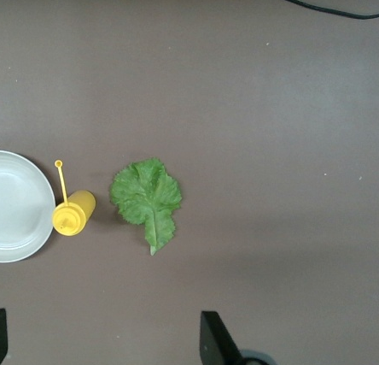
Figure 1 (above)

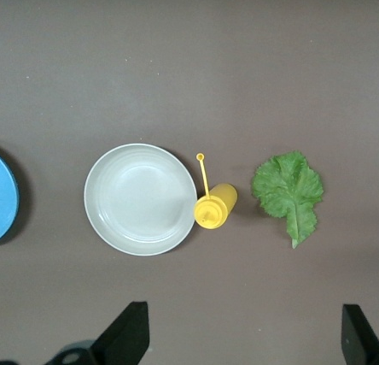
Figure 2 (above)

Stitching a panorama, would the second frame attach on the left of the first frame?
Yes.
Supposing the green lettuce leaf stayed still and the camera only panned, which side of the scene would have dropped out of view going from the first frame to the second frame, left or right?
Right.
